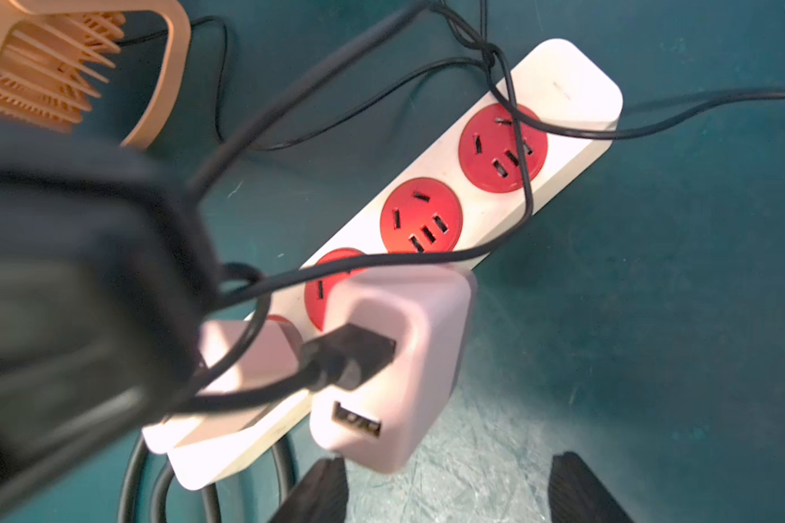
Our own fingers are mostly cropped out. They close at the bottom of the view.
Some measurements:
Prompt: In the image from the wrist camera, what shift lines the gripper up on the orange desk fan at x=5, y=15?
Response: 21.1 centimetres left, then 10.6 centimetres up

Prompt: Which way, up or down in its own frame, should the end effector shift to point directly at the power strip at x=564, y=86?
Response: up

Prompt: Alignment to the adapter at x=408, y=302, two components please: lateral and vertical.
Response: 1.3 centimetres left, then 3.5 centimetres up

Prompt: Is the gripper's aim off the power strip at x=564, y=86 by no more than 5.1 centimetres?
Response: nope

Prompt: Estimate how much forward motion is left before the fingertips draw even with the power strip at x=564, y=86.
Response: approx. 11.8 centimetres

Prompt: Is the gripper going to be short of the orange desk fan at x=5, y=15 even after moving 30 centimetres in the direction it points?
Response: nope

